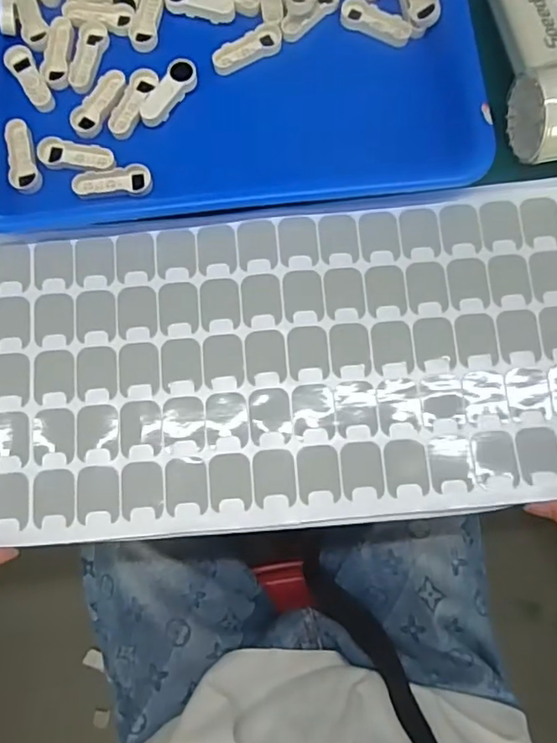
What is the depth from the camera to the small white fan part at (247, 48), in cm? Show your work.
Opposite edges: (212, 63), (281, 33)
True span across the view: about 5.2 cm
Apparent span = sqrt((281 - 212)^2 + (63 - 33)^2) = 75 px
Focal length: about 570 px
Distance = focal length * true span / apparent span = 570 * 5.2 / 75 = 39.5 cm
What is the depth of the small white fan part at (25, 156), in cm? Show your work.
Opposite edges: (10, 120), (29, 193)
True span across the view: about 5.1 cm
Apparent span = sqrt((29 - 10)^2 + (193 - 120)^2) = 75 px
Distance = focal length * true span / apparent span = 570 * 5.1 / 75 = 38.8 cm
